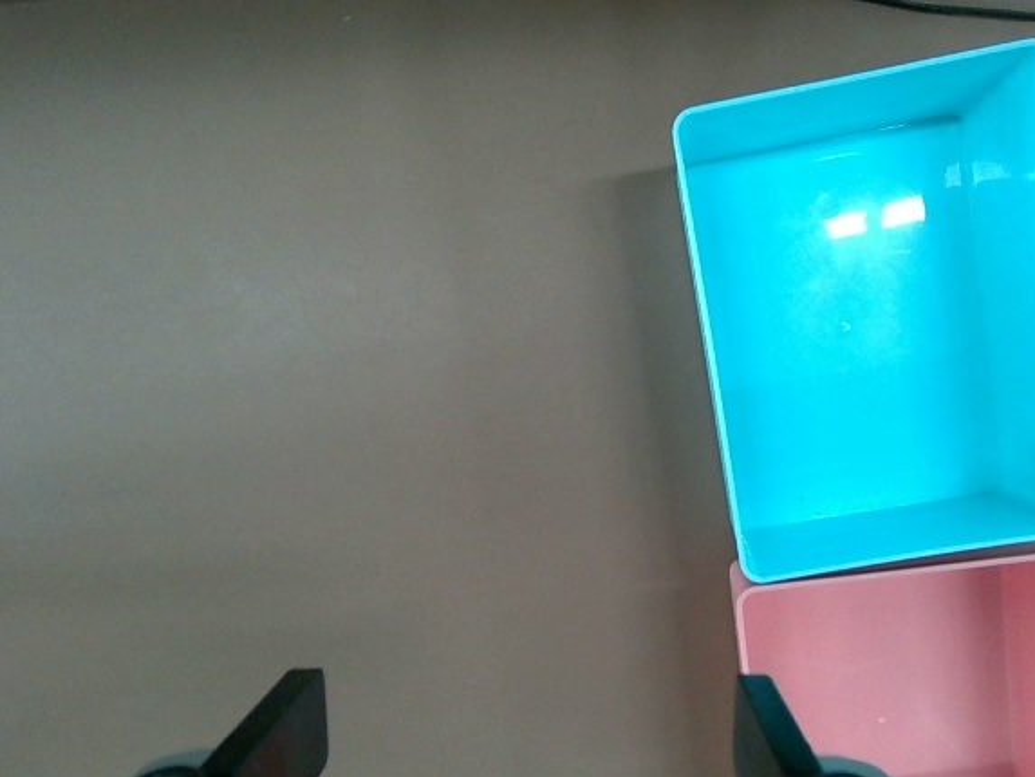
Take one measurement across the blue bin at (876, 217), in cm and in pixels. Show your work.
Real size ≈ 32.1 cm
Edge pixels: (859, 75), (933, 554)
Size in pixels = sqrt((933 - 859)^2 + (554 - 75)^2) = 485 px
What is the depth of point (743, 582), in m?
0.522
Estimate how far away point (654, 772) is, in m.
0.608
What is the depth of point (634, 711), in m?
0.603
